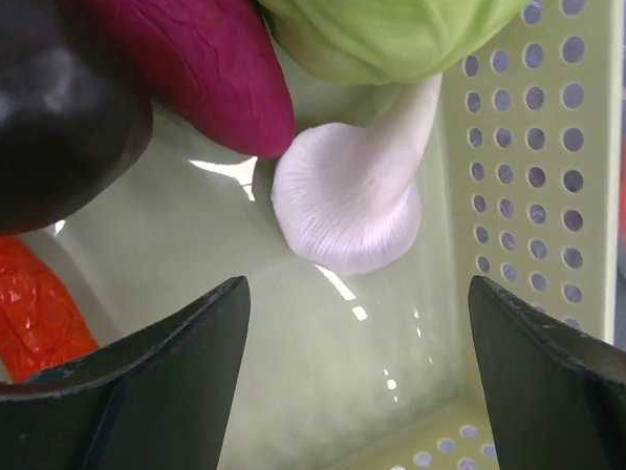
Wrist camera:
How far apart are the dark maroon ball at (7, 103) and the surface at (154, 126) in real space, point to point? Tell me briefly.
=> 2.4 inches
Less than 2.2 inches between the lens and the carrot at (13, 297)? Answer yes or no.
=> No.
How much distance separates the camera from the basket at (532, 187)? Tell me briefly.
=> Close to 6.6 inches.
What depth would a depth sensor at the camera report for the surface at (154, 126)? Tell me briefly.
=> The camera is 6.2 inches from the surface at (154, 126).
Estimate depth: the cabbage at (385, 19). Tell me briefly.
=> It's roughly 4.2 inches from the lens.
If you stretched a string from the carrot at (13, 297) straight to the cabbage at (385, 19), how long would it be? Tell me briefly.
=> I'd say 5.0 inches.
